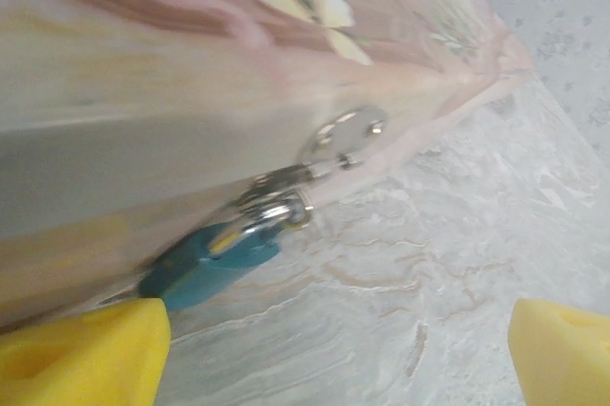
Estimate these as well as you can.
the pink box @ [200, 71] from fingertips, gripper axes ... left 0.02 m, up 0.06 m, back 0.02 m
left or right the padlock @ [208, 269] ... left
